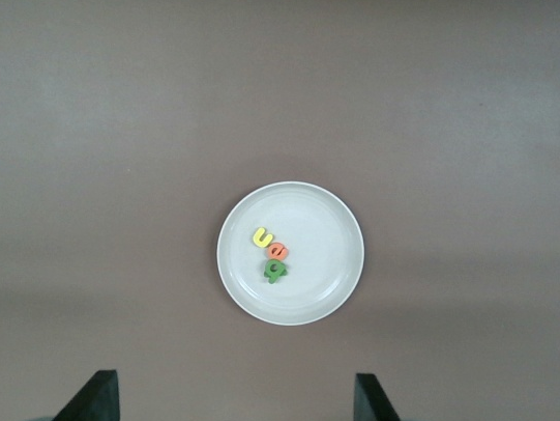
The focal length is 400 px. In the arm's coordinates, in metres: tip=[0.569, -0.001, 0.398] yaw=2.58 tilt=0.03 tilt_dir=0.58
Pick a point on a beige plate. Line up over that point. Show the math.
Beige plate: pixel (325, 256)
Going straight down, the gripper lands at: (259, 238)
Error right in the image ≈ 0.091 m
Error up in the image ≈ -0.028 m
Image right, in the arm's axes = (cos(yaw), sin(yaw)) = (cos(2.58), sin(2.58)) = (-0.846, 0.533)
Image up, in the arm's axes = (-sin(yaw), cos(yaw)) = (-0.533, -0.846)
Move = error right × image right + error up × image up = 0.091 × (-0.846, 0.533) + (-0.028) × (-0.533, -0.846) = (-0.062, 0.072) m
Goal = tip + move = (0.569, -0.001) + (-0.062, 0.072) = (0.507, 0.071) m
Distance to move = √((-0.062)² + 0.072²) = 0.095 m
Already lined up (within 0.02 m)? 0.095 ≥ 0.02, so no
